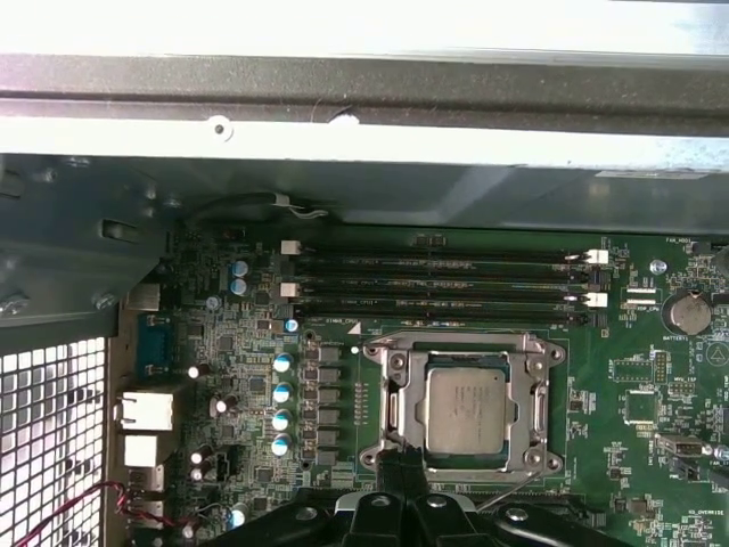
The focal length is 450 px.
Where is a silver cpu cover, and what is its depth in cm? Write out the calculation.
Location: (472, 405)
Edges: (380, 405), (547, 408)
Size in the image = √((547 - 380)² + (408 - 405)²) = 167 px
Physical size ≈ 8.3 cm
Depth = focal length · physical size / size in the image = 450 · 8.3 / 167 = 22.4 cm
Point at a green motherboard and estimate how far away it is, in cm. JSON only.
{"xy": [277, 312], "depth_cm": 23.0}
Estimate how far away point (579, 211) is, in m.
0.180
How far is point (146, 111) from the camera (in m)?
0.082
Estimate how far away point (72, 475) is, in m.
0.174
